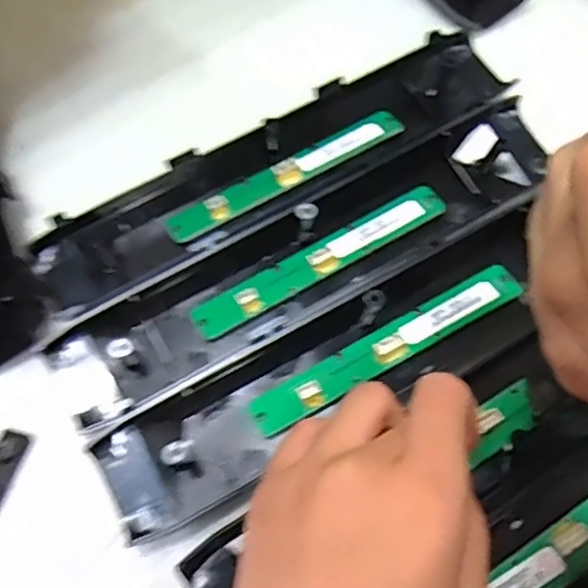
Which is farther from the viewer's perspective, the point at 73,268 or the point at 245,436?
the point at 73,268

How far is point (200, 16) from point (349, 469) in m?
0.349

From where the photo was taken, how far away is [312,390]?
27.7 centimetres

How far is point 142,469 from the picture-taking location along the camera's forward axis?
274mm

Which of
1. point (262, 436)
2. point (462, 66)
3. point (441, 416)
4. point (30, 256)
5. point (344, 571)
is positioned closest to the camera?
point (344, 571)

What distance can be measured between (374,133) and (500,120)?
68 mm

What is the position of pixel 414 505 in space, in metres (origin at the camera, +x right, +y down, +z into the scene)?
(0.035, 0.062, 0.184)

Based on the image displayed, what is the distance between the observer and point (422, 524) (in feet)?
0.596

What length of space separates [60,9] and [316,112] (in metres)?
0.204

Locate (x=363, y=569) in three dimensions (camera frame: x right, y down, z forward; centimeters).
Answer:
(2.0, 7.8, 17.9)

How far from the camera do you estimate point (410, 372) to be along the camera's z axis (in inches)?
11.48

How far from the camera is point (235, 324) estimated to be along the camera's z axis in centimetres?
30.2

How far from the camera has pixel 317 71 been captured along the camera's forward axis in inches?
14.35

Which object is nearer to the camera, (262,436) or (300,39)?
(262,436)

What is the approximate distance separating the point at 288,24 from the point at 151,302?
0.221 metres

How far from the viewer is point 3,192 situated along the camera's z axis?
33.1cm

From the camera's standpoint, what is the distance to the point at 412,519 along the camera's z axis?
0.598 feet

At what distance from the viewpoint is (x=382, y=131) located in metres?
0.351

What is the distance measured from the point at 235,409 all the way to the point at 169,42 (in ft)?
0.854

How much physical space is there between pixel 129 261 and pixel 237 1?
0.723ft

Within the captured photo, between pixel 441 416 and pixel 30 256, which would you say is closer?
pixel 441 416

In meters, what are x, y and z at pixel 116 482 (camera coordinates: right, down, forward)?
(-0.076, 0.081, 0.271)

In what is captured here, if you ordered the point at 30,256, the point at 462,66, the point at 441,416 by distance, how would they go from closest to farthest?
1. the point at 441,416
2. the point at 30,256
3. the point at 462,66
